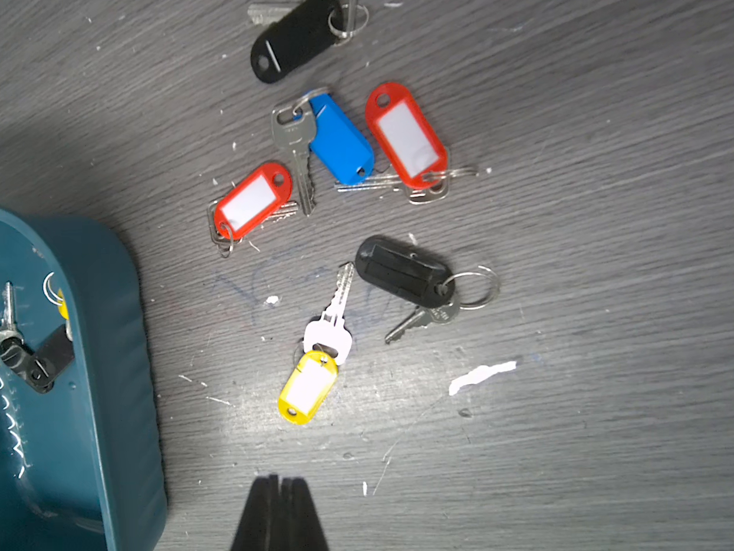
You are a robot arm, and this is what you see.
Taking pixel x=476, y=175 as the reference, pixel x=527, y=396 is farther away by 3.0 centimetres.
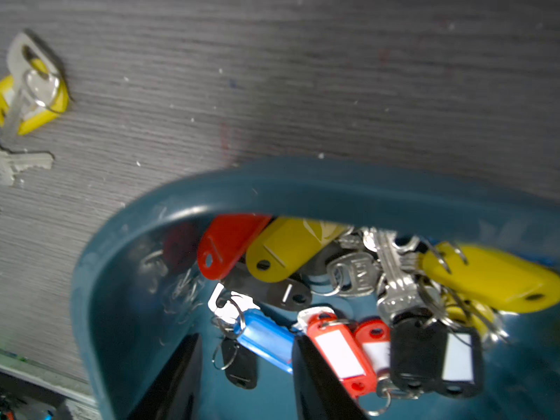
Taking pixel x=497, y=159 as the reference, pixel x=298, y=306 is farther away by 2.1 centimetres.
